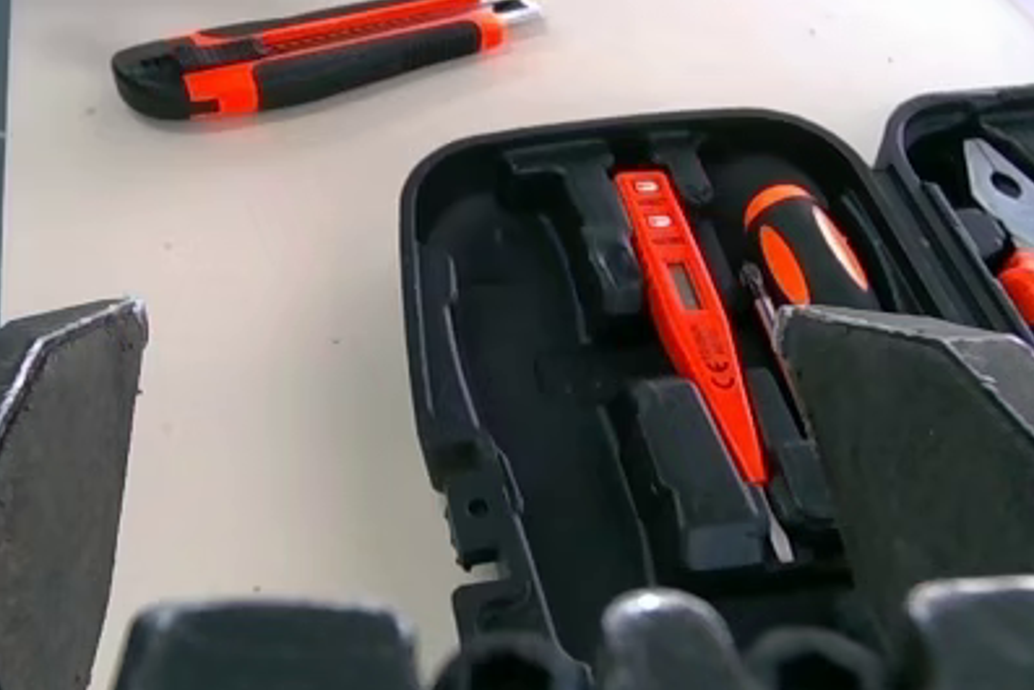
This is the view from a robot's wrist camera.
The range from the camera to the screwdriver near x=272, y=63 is 340 millimeters.
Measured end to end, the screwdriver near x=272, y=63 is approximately 149 millimeters.
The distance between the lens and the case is 257 millimeters.
